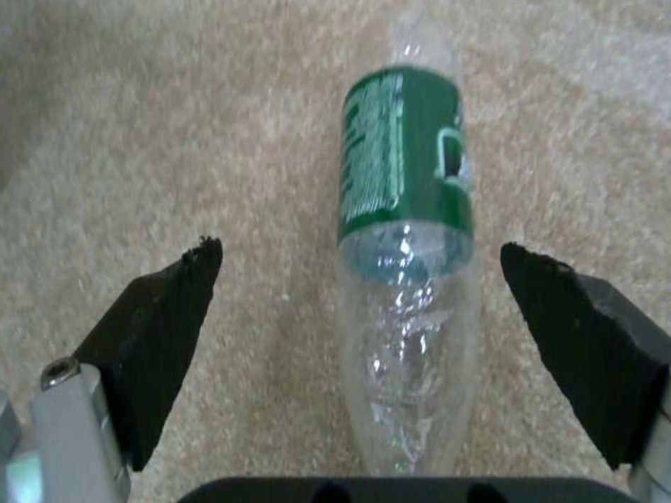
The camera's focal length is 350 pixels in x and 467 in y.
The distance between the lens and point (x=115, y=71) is 9.5 inches.
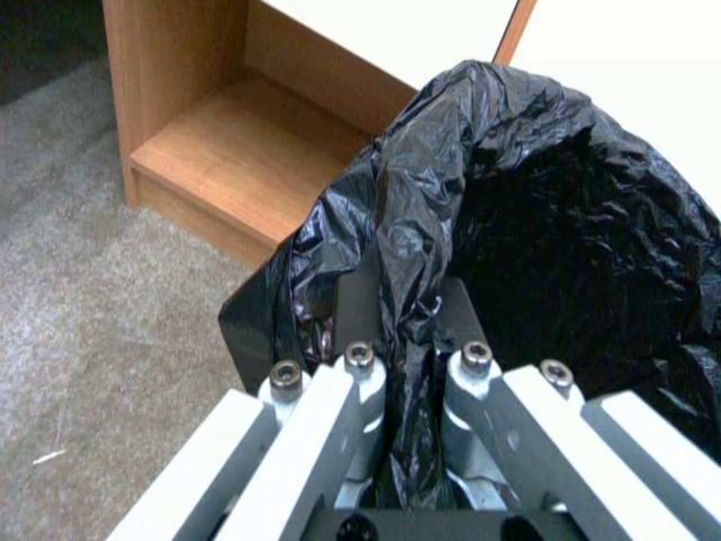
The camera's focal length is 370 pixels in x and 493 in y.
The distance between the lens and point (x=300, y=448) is 2.8 inches.
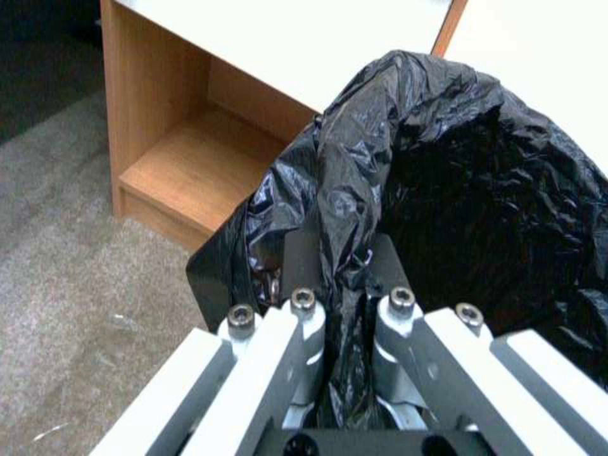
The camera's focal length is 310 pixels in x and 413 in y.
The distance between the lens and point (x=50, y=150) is 22.4 inches.
